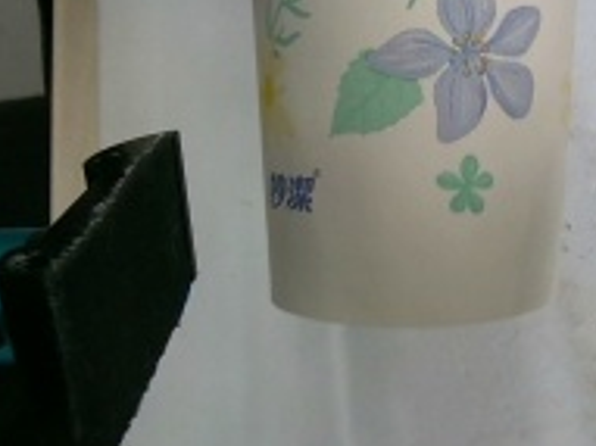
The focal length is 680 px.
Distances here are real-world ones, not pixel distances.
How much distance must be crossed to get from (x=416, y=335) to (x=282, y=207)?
12.0 centimetres

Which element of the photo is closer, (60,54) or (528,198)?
(528,198)

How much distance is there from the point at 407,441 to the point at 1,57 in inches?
40.22

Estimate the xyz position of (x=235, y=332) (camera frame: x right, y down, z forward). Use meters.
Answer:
(-0.018, 0.032, 0.207)

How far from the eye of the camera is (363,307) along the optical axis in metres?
0.094

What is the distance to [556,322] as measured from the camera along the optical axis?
0.691 ft

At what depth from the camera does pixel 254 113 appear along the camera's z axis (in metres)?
0.242

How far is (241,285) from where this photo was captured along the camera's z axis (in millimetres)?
213

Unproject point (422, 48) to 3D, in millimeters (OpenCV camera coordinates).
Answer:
(16, -23, 87)

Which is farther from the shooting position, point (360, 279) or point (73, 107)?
point (73, 107)

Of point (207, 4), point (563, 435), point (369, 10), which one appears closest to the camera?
point (369, 10)

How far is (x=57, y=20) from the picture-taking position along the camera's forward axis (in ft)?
0.847

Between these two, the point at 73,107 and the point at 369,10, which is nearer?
the point at 369,10

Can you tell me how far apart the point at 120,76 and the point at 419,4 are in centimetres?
18.0

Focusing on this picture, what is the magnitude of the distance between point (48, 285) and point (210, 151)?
0.165 m

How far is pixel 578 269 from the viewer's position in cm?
21.9

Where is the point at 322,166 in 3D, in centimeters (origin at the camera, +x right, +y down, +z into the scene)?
(0.4, -0.8, 9.3)

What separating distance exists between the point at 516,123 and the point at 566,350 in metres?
0.132

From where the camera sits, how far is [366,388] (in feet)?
0.656

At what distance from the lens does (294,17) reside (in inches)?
3.65

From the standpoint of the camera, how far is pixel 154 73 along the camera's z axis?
24.8cm

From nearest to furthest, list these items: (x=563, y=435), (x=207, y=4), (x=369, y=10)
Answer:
(x=369, y=10) < (x=563, y=435) < (x=207, y=4)

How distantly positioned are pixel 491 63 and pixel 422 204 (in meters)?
0.021
